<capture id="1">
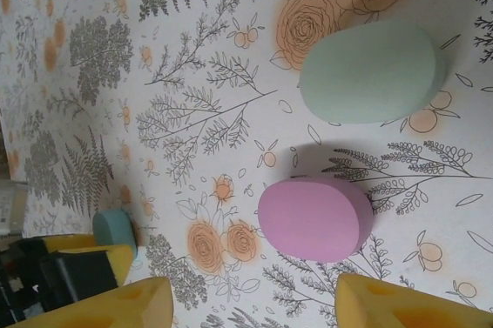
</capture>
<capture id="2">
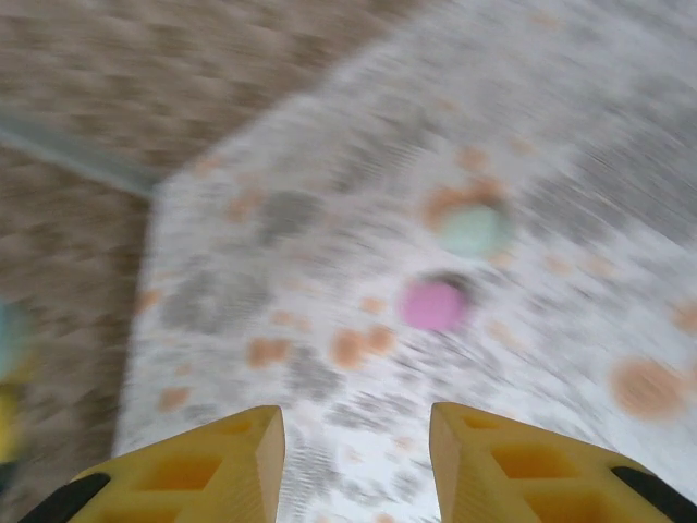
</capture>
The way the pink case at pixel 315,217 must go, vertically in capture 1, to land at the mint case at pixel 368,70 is up.
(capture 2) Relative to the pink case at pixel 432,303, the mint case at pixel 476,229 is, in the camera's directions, 3.6 centimetres right, 6.4 centimetres up and 0.5 centimetres back.
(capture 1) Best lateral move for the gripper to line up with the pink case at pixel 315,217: right.
